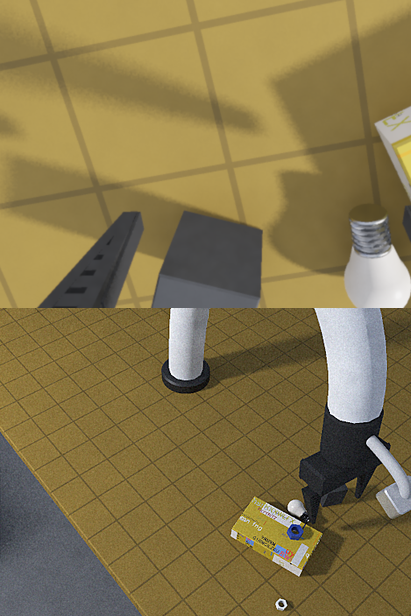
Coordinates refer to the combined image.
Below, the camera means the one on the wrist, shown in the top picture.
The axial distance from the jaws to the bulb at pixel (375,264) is 0.6 centimetres.
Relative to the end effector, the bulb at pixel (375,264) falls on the right.
